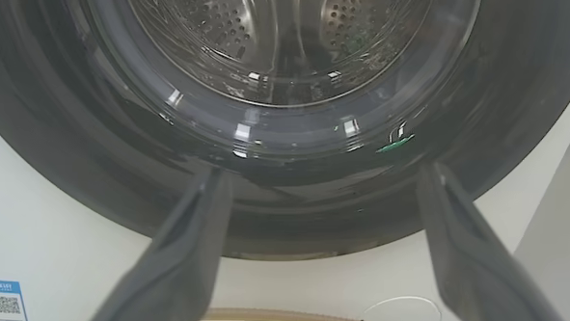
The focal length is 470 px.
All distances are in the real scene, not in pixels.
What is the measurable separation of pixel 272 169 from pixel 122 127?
0.13 metres

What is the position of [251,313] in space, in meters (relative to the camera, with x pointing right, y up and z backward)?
(-0.032, -0.158, -0.505)

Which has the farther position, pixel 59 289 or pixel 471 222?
pixel 59 289

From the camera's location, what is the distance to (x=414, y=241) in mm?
504

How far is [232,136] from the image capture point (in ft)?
1.44

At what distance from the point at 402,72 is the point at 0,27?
0.31m

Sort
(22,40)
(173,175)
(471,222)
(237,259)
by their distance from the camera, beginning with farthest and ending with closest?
(237,259) → (173,175) → (22,40) → (471,222)

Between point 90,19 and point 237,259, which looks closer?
point 90,19

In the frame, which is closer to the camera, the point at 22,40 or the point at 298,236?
the point at 22,40

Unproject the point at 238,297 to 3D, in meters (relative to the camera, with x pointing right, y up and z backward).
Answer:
(-0.048, -0.149, -0.535)

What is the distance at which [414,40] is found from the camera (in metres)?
0.41

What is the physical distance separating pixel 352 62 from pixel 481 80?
11.9 cm

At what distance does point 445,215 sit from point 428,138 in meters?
0.34

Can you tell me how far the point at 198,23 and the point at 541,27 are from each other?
0.28 m

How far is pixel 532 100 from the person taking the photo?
36.8 cm

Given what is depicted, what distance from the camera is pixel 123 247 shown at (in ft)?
1.60

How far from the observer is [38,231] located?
1.547 feet

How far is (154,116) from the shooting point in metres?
0.41

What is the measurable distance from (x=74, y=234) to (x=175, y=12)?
9.16 inches

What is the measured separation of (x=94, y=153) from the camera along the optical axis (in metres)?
0.40

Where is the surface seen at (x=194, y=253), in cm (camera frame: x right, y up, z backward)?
(-1.5, -1.6, -8.6)

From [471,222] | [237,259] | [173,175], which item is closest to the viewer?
[471,222]

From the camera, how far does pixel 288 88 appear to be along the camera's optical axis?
0.45 m
